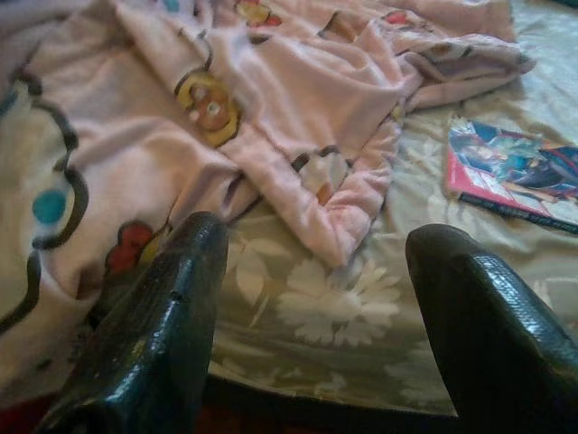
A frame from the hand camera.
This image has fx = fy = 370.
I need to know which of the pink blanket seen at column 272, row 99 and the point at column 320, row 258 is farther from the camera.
The pink blanket seen at column 272, row 99

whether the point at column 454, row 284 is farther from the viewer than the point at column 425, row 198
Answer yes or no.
No

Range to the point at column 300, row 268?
0.331 m

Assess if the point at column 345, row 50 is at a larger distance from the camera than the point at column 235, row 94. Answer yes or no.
Yes

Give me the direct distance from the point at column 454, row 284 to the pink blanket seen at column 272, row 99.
0.334 m

